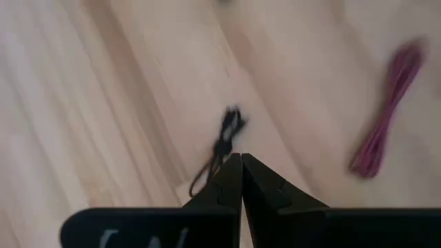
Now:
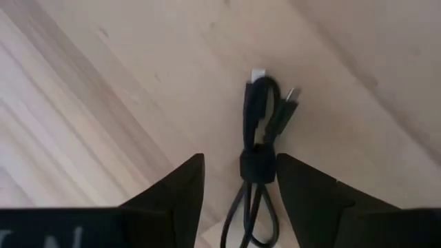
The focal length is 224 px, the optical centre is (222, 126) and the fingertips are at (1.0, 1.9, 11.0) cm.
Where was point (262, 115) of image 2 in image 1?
[230, 123]
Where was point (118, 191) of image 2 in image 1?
[129, 157]
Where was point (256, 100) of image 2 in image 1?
[230, 116]
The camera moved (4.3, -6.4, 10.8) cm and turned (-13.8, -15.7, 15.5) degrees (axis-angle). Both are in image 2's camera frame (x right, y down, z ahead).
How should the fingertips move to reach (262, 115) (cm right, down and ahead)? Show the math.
In image 1: (230, 123)
Lens distortion: small
With the camera's turn undone = (230, 123) rotated by (13.8, 15.7, -15.5) degrees = (286, 56)
Disparity in y = 56 − 115 = -59 px
Pixels from centre = 56 − 126 = -70 px
Depth = (focal length × move down − pixels from centre × move ahead) ÷ disparity = (224 × (-6.4) − (-70) × 10.8) ÷ (-59) = (-1433.6 − (-756)) ÷ (-59) = -677.6 ÷ (-59) = 11.5 cm
Right of the camera = (x − centre x) × depth ÷ focal length = (262 − 222) × 11.5 ÷ 224 = 2.1 cm
Down from the camera = (y − centre y) × depth ÷ focal length = (115 − 126) × 11.5 ÷ 224 = -0.6 cm
From the fingertips = (right, down, depth) − fingertips = (2.1, -0.6, 11.5) − (1.0, 1.9, 11.0) = (1.1, -2.5, 0.5) cm
Between the fingers? no
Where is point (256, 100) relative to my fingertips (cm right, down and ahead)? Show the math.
In image 1: (230, 116)
Lens distortion: small
With the camera's turn undone = (230, 116) rotated by (13.8, 15.7, -15.5) degrees = (284, 48)
Disparity in y = 48 − 100 = -52 px
Pixels from centre = 48 − 126 = -78 px
Depth = (focal length × move down − pixels from centre × move ahead) ÷ disparity = (224 × (-6.4) − (-78) × 10.8) ÷ (-52) = (-1433.6 − (-842.4)) ÷ (-52) = -591.2 ÷ (-52) = 11.4 cm
Right of the camera = (x − centre x) × depth ÷ focal length = (256 − 222) × 11.4 ÷ 224 = 1.7 cm
Down from the camera = (y − centre y) × depth ÷ focal length = (100 − 126) × 11.4 ÷ 224 = -1.3 cm
From the fingertips = (right, down, depth) − fingertips = (1.7, -1.3, 11.4) − (1.0, 1.9, 11.0) = (0.7, -3.2, 0.4) cm
Between the fingers? no
